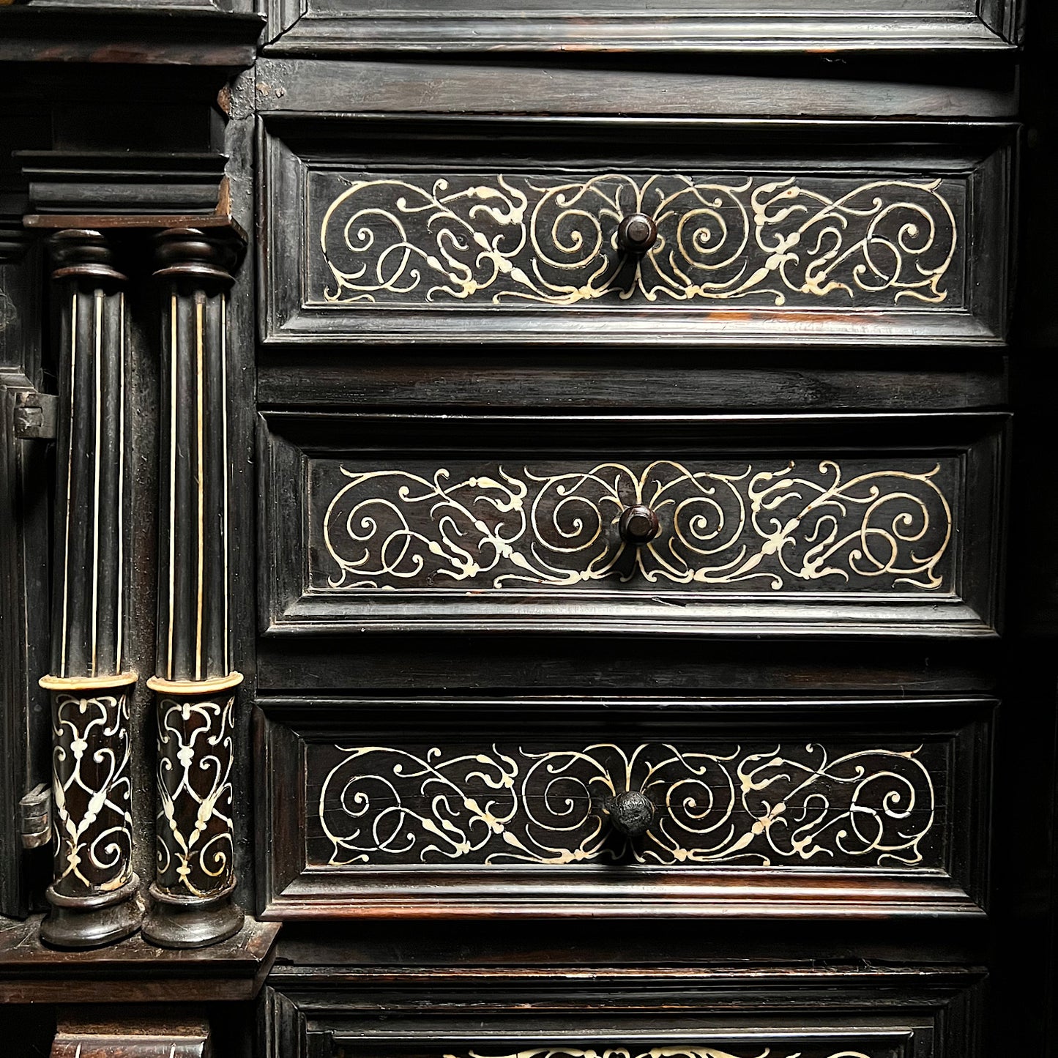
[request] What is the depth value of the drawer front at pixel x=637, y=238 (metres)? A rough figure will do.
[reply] Approximately 0.54 m
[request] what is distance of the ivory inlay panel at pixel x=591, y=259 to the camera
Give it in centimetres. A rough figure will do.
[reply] Approximately 55 cm
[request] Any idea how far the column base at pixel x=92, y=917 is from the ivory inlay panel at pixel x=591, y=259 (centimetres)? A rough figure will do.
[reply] Approximately 34 cm
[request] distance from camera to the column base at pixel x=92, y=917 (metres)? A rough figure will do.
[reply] Approximately 0.53 m
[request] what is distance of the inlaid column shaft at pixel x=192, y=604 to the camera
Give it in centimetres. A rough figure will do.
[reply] Approximately 53 cm
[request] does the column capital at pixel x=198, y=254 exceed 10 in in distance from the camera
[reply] Yes
